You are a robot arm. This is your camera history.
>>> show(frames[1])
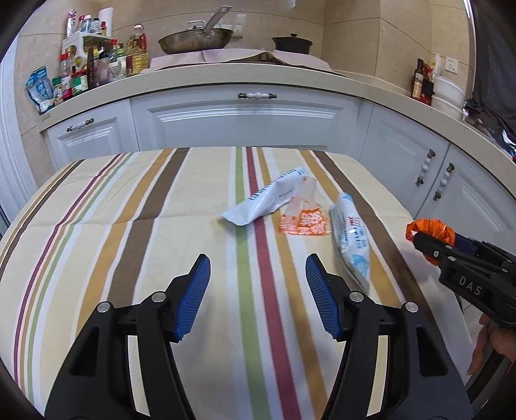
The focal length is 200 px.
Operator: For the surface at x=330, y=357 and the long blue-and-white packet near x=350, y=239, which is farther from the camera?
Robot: the long blue-and-white packet near x=350, y=239
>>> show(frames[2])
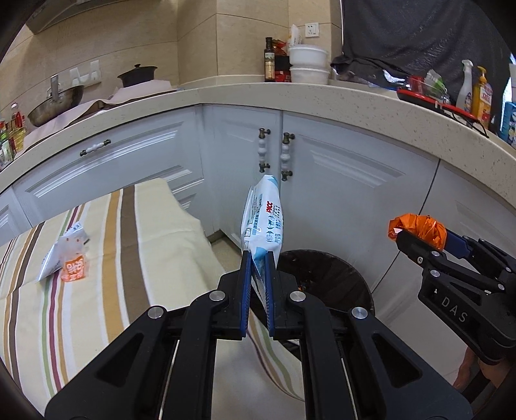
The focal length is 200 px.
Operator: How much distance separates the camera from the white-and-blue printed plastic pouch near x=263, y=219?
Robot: approximately 150 mm
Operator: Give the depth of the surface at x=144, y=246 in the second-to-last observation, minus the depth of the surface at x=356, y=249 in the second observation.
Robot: -223 mm
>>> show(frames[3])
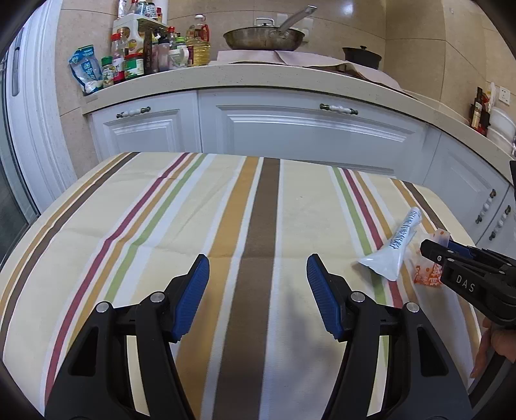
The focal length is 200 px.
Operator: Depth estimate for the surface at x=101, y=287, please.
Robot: approximately 138 mm
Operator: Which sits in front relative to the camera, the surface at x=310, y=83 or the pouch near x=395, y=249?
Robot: the pouch near x=395, y=249
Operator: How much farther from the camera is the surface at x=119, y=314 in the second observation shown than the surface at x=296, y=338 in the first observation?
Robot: 21 mm
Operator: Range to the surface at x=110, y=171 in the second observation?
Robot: approximately 532 mm
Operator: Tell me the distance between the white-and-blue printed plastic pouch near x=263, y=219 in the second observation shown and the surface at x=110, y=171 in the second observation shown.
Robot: approximately 653 mm
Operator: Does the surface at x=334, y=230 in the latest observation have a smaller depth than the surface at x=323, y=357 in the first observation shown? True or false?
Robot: false
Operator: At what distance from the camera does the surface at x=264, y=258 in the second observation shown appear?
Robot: approximately 128 mm
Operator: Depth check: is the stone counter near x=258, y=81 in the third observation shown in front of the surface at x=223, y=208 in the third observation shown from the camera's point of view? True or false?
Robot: false
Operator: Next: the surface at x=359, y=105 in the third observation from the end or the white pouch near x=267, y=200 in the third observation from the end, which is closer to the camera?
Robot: the white pouch near x=267, y=200 in the third observation from the end
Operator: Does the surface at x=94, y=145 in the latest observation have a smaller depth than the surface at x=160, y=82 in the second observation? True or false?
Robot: true
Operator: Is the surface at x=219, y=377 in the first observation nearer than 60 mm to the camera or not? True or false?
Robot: false
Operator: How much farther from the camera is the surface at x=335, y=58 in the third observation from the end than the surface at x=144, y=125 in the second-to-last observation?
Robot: 257 mm
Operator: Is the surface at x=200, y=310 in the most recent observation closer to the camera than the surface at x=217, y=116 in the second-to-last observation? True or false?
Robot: true
